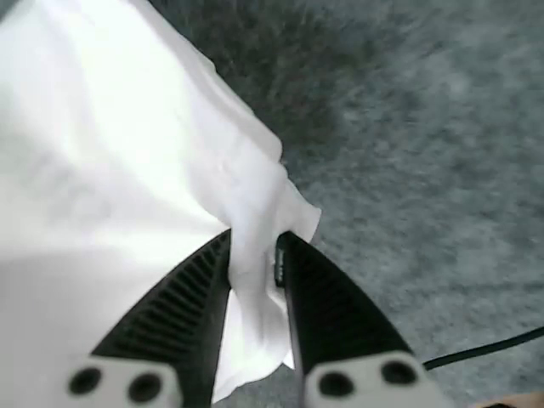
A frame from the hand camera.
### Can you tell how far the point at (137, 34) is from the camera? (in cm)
13.8 centimeters

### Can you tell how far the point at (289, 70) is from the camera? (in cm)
15.5 centimeters

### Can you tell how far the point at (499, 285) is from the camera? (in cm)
19.0 centimeters

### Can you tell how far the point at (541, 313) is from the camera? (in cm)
19.4 centimeters

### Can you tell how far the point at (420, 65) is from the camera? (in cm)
14.7 centimeters

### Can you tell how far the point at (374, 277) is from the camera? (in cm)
19.8 centimeters

